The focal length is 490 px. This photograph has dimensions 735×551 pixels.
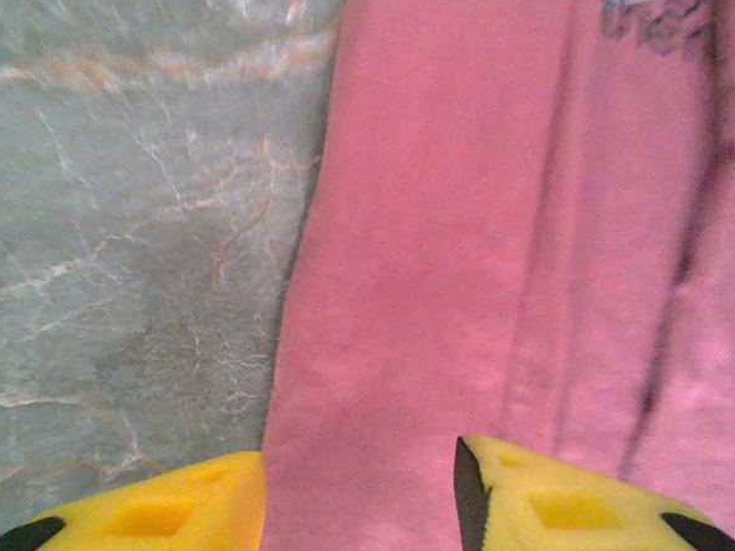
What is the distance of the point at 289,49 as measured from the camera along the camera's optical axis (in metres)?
0.137

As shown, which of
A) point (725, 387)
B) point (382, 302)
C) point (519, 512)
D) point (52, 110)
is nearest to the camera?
point (519, 512)

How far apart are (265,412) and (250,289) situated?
36 mm

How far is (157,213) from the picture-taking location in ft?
0.416

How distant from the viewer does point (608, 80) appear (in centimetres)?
17.4

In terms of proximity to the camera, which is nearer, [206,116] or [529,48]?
[206,116]

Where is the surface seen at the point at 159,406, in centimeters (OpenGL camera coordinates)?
(-5.6, -3.5, -12.8)

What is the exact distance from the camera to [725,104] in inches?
7.55

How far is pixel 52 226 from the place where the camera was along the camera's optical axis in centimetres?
11.9

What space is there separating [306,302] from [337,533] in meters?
0.072

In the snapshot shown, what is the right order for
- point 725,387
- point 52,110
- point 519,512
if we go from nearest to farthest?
point 519,512, point 52,110, point 725,387

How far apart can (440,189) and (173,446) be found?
109 millimetres

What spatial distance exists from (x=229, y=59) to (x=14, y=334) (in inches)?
3.56

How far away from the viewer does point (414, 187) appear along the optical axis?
0.150 metres

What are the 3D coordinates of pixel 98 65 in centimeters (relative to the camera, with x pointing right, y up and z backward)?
(-6.8, 5.3, -12.1)

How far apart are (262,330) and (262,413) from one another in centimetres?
2.4

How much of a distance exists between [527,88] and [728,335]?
12.5 cm

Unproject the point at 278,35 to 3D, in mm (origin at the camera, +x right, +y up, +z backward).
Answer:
(-25, 67, -135)

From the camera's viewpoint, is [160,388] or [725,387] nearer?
[160,388]

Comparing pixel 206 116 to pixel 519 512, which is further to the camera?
pixel 206 116

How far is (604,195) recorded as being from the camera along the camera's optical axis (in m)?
0.175

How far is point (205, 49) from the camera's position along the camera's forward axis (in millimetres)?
129

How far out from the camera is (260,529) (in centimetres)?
9.0
